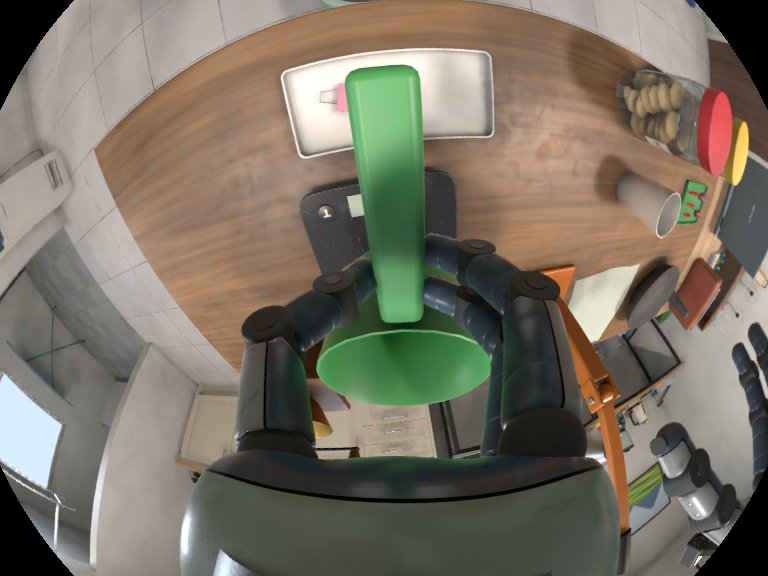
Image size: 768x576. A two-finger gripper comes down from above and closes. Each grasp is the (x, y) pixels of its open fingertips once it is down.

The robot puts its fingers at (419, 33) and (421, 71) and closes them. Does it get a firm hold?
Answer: Yes

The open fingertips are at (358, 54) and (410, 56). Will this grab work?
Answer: No

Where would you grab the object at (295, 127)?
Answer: [[385, 41], [389, 66]]

